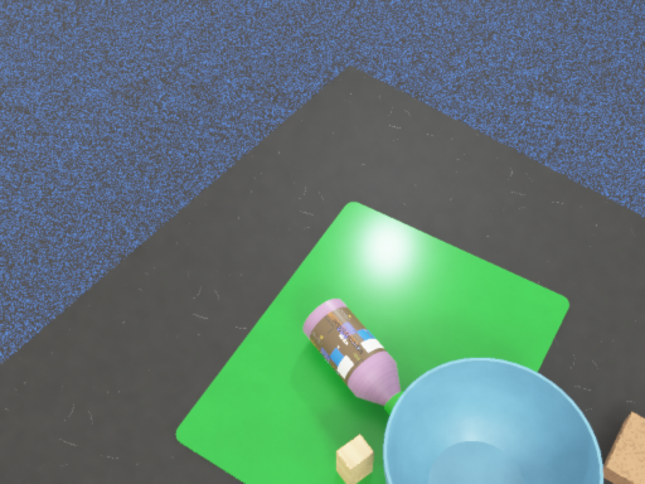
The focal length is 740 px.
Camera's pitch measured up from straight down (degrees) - 36 deg
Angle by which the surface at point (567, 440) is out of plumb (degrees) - 19 deg
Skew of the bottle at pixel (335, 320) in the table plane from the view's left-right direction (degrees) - 54 deg
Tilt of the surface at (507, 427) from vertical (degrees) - 45 deg
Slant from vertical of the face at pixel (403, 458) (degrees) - 37 deg
